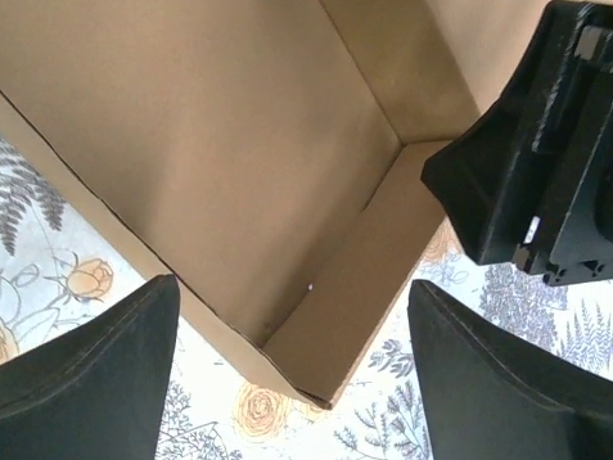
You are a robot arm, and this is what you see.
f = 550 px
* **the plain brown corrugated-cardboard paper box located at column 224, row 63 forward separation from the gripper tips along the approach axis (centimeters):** 15.1
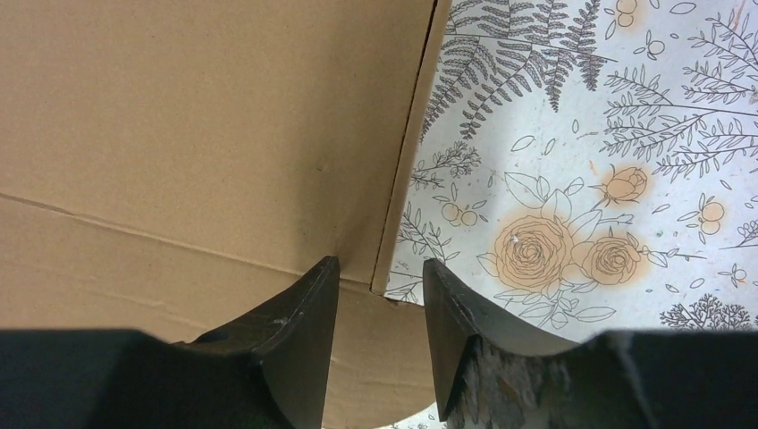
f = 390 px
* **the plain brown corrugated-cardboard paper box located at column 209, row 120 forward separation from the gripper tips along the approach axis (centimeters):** 4.0
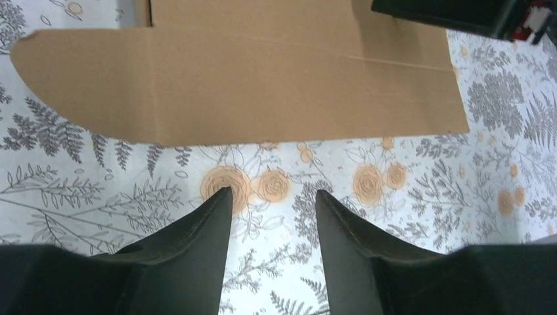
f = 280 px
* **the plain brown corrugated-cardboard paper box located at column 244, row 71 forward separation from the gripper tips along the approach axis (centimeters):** 6.4
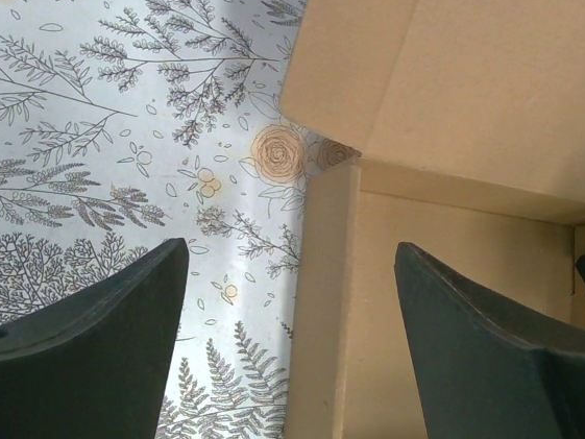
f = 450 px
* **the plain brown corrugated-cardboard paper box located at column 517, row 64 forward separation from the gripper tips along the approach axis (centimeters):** 12.4
